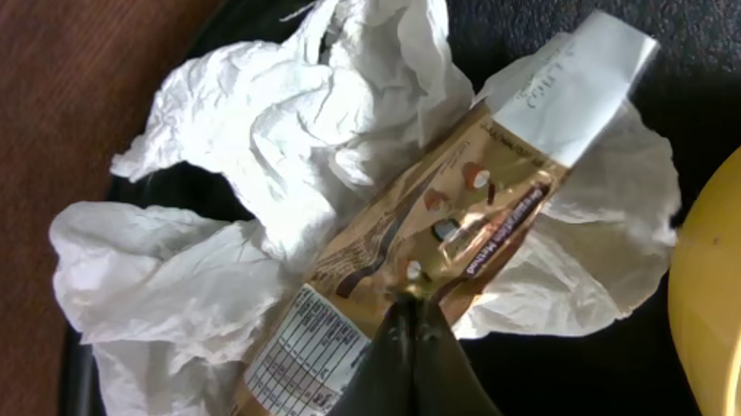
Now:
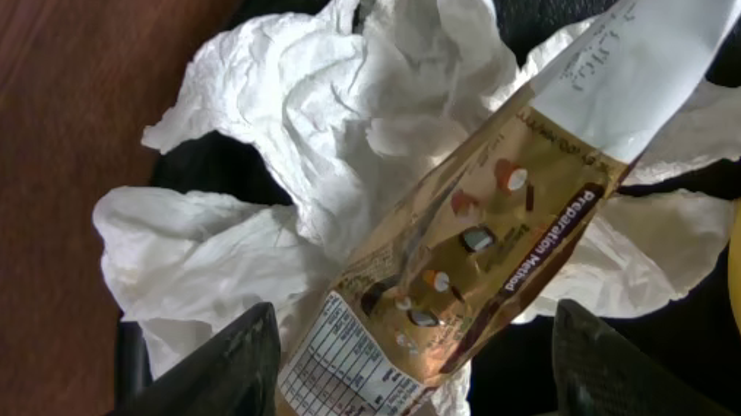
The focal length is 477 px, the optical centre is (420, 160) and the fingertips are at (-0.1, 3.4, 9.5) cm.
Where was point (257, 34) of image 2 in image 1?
[226, 64]
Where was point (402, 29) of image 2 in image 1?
[368, 58]
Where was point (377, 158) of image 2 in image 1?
[340, 182]
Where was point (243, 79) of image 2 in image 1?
[211, 110]
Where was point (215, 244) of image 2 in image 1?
[178, 262]
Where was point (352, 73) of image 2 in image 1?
[319, 103]
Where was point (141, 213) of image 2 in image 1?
[99, 229]
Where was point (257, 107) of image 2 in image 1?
[225, 135]
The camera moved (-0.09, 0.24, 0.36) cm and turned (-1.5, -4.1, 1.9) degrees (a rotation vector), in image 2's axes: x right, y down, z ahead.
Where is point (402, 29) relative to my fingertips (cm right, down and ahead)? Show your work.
Same point in image 1: (368, 58)
Lens distortion: small, but the shift is too small to rely on once the turn is undone
Depth by eye ≈ 10.0 cm
Right of the camera = (x − centre x) × depth ÷ focal length = (402 − 420) × 10.0 ÷ 477 = -0.4 cm
Down from the camera = (y − centre y) × depth ÷ focal length = (29 − 160) × 10.0 ÷ 477 = -2.7 cm
From the fingertips = (right, down, depth) − fingertips = (-0.4, -2.7, 10.0) − (-0.1, 3.4, 9.5) = (-0.3, -6.1, 0.5) cm
Would the fingertips close on that exact spot? no
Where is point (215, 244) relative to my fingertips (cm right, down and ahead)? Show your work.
Same point in image 1: (178, 262)
Lens distortion: small
With the camera's turn undone = (178, 262) rotated by (1.5, 4.1, -1.9) degrees = (224, 253)
Disparity in x = 224 − 215 = 9 px, too small to triangulate
Depth by eye ≈ 10.0 cm
Right of the camera = (x − centre x) × depth ÷ focal length = (215 − 420) × 10.0 ÷ 477 = -4.3 cm
Down from the camera = (y − centre y) × depth ÷ focal length = (244 − 160) × 10.0 ÷ 477 = 1.8 cm
From the fingertips = (right, down, depth) − fingertips = (-4.3, 1.8, 10.0) − (-0.1, 3.4, 9.5) = (-4.2, -1.6, 0.5) cm
Would the fingertips close on that exact spot? maybe
